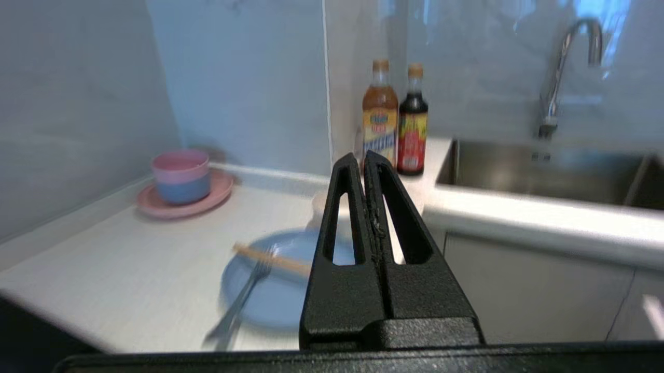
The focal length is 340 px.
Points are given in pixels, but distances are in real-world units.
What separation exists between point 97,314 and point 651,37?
1303 mm

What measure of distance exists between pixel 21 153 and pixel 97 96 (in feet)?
0.548

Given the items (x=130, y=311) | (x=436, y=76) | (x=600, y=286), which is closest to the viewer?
(x=130, y=311)

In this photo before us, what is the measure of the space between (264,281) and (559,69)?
39.34 inches

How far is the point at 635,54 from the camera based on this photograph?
2.804 feet

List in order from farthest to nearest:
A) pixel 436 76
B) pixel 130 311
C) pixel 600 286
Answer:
pixel 436 76 → pixel 600 286 → pixel 130 311

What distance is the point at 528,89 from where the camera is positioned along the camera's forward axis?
986 millimetres

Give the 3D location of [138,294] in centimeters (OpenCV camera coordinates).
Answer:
(-25.5, 13.7, 44.5)

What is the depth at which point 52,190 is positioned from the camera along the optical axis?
0.611 m

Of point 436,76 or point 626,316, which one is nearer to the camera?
point 626,316

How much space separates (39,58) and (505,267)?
93.0cm

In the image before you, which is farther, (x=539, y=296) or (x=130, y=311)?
(x=539, y=296)

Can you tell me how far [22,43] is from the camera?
1.785 ft

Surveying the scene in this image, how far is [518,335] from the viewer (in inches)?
28.01

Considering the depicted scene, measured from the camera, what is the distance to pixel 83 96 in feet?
2.078

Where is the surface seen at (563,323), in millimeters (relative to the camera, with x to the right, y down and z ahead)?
(472, 264, 662)

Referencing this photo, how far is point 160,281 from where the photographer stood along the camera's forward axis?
0.466 m

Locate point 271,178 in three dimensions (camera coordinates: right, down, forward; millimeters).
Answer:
(-123, -29, 712)

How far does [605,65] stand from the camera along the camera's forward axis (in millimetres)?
890

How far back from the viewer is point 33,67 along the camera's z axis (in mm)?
561

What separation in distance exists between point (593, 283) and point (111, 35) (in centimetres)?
104.3

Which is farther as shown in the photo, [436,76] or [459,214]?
[436,76]

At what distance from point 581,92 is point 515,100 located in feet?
0.556
